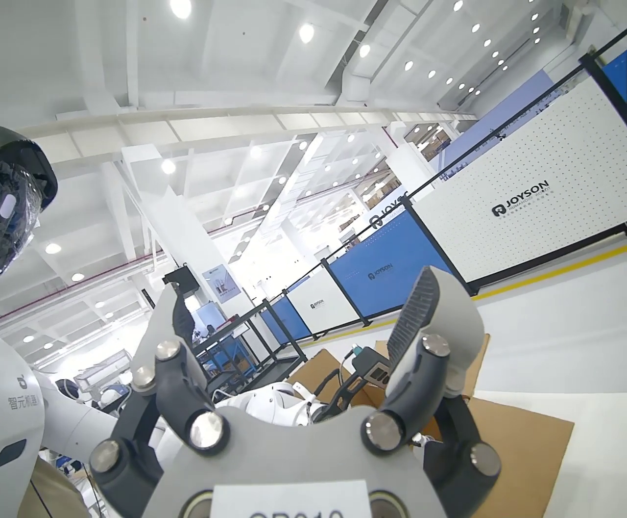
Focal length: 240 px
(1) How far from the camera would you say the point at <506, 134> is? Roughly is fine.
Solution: roughly 65 in
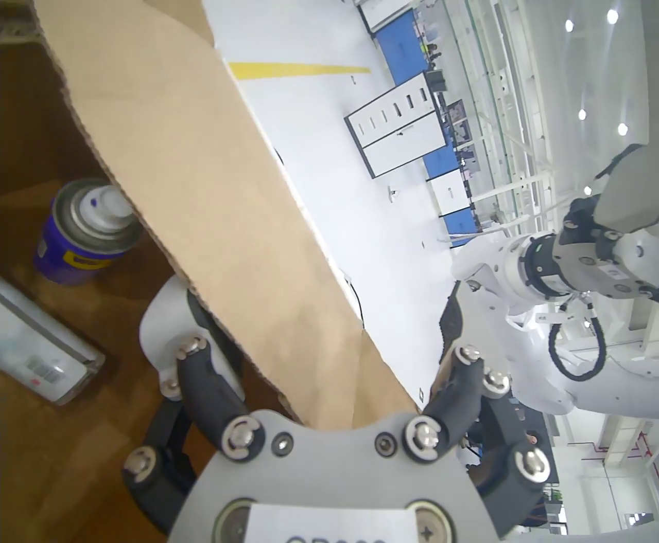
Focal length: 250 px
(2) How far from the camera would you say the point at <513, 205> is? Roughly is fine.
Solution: roughly 305 in
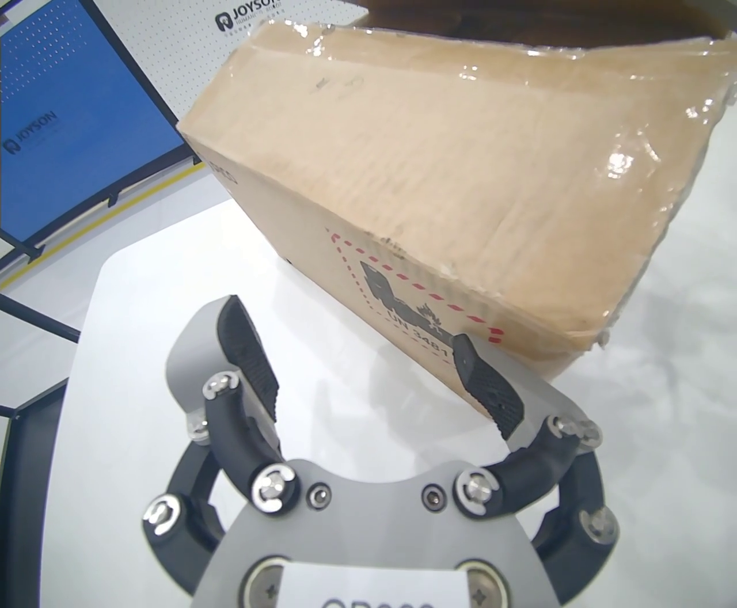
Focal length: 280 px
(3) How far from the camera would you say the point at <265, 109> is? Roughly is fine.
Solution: roughly 7 in
